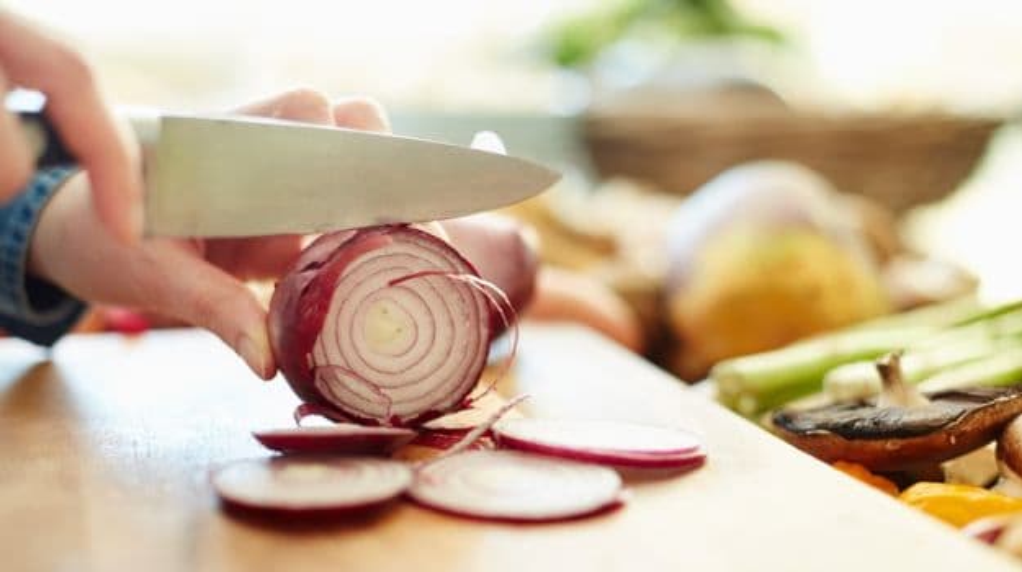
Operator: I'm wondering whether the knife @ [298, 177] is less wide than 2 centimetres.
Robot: no
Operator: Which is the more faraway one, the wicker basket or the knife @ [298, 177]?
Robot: The wicker basket is further away.
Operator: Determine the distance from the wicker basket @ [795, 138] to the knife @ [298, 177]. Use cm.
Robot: ~87.3 centimetres
